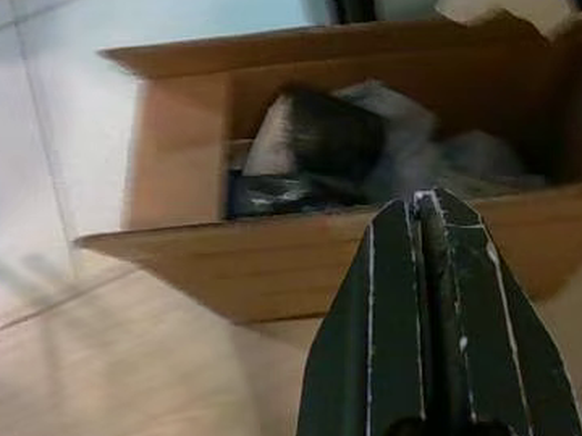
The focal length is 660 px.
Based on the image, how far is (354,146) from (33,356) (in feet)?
1.69

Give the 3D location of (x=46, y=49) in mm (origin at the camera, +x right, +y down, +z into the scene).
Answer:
(-371, -259, 1027)

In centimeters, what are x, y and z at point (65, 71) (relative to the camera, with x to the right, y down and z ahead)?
(-33.4, -21.9, 100.4)

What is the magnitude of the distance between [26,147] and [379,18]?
602 mm

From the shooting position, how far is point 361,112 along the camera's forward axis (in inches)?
23.51

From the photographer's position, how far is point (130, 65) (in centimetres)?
54.3

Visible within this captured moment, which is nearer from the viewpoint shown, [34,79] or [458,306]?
[458,306]

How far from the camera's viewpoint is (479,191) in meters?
0.67

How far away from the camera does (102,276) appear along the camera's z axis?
2.901ft

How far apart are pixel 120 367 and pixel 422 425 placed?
0.83 m

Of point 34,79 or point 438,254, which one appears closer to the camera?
point 438,254

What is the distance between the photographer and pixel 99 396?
2.764 feet

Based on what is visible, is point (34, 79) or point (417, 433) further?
point (34, 79)

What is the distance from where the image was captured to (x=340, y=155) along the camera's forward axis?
0.60 m

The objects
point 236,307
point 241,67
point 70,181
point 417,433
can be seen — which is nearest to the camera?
point 417,433

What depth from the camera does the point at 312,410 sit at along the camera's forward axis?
74mm

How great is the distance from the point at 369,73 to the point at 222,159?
0.15 metres

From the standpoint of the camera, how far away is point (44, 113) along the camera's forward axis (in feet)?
3.23

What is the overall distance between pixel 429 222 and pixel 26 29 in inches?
42.89

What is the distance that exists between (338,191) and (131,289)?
376 millimetres

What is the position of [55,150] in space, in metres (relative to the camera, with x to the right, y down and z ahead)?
(-0.327, -0.096, 0.959)

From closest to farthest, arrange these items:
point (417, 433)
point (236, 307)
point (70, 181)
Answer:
point (417, 433) → point (236, 307) → point (70, 181)

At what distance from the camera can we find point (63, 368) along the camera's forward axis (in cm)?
86.0
